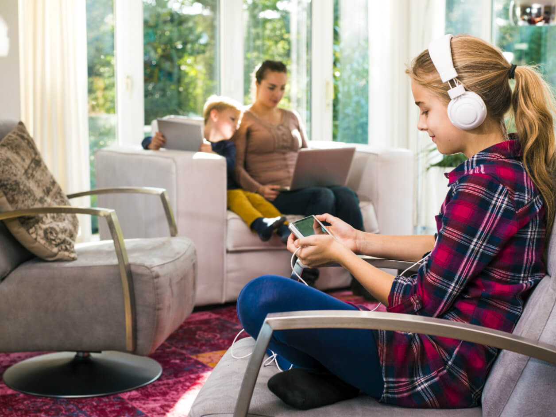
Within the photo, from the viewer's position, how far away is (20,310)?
1.84 m

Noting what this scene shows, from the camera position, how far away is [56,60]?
11.5 feet

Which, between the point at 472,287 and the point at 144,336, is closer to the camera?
the point at 472,287

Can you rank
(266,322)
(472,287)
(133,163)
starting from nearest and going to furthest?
1. (266,322)
2. (472,287)
3. (133,163)

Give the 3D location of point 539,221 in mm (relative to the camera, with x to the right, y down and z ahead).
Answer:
(426, 21, 1036)

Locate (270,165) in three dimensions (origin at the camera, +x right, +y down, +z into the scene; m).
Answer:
(-0.04, -0.22, 3.18)

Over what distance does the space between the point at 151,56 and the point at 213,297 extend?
2.00 m

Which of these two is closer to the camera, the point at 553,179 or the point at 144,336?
the point at 553,179

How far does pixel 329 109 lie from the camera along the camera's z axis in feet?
15.9

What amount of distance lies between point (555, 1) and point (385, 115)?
4.96 feet

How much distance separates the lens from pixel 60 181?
3607 millimetres

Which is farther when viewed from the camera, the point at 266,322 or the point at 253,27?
the point at 253,27

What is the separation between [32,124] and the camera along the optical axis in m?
3.46

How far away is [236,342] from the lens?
1335 millimetres

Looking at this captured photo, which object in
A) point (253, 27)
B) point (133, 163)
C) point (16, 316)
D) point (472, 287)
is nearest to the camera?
point (472, 287)

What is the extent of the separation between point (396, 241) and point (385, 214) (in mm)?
1748

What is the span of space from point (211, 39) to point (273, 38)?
497 millimetres

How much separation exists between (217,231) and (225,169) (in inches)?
10.4

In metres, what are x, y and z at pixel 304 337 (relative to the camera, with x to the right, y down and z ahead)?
(0.04, 0.21, 1.02)

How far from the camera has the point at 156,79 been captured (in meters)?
4.13

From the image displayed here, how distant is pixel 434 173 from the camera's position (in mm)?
4594

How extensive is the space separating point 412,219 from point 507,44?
6.35ft

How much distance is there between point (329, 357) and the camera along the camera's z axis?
3.40 ft
